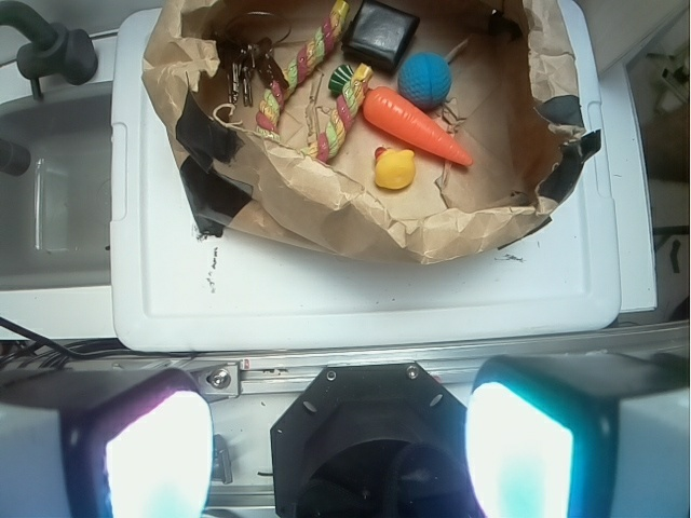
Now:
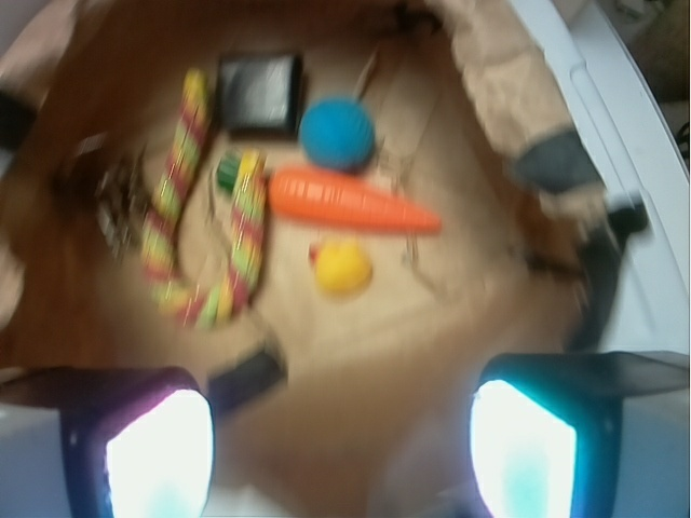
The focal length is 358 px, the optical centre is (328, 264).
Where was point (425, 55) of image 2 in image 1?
[499, 56]
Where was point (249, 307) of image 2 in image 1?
hidden
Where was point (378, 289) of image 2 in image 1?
[412, 195]
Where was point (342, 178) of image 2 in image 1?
[417, 110]
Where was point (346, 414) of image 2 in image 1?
[358, 272]
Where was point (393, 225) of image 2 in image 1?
[440, 153]
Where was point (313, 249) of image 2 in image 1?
[379, 150]
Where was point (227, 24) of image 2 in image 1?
out of view
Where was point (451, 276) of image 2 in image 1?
[464, 204]
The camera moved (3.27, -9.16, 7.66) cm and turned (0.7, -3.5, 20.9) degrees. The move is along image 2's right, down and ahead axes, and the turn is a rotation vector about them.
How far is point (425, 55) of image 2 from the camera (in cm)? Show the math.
Match in image 1: (499, 56)
Lens distortion: too large to triangulate
Depth by eye: about 21.1 cm
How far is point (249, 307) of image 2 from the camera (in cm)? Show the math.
Match in image 1: hidden, so can't triangulate
Depth by eye: about 21.9 cm
